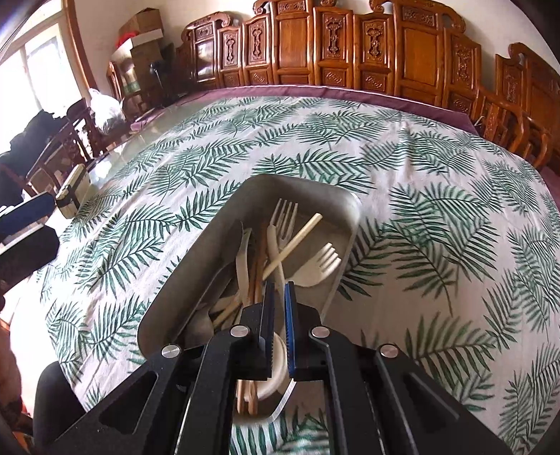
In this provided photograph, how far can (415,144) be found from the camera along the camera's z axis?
342 mm

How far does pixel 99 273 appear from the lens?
0.239 m

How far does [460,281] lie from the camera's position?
171 mm

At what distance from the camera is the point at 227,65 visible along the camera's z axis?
119.9cm

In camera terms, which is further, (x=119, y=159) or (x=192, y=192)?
(x=119, y=159)

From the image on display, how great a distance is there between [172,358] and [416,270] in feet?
0.725

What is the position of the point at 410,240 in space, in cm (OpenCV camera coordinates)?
(14.6, 1.4, 21.5)

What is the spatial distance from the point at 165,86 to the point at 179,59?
0.325 meters

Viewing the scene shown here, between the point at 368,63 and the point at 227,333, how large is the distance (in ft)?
4.188

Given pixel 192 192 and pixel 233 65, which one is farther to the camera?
pixel 233 65

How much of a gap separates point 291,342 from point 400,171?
1.015 feet

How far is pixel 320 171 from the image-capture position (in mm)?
310

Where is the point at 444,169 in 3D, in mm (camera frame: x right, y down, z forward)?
(280, -102, 289)

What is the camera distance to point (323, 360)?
6.8cm

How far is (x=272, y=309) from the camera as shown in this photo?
0.096 metres

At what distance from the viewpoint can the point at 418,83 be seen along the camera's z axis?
0.769m

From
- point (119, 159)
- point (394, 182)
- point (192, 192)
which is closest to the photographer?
point (394, 182)

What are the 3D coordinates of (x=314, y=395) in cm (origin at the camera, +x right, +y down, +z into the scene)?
(2.8, 13.2, 13.5)

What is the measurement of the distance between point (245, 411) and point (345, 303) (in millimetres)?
126

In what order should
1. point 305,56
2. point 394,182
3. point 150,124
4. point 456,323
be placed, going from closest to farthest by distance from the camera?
1. point 456,323
2. point 394,182
3. point 150,124
4. point 305,56

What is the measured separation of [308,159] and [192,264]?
24.0cm

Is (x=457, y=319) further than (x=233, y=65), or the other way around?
(x=233, y=65)

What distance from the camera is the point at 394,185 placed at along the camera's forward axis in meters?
0.275
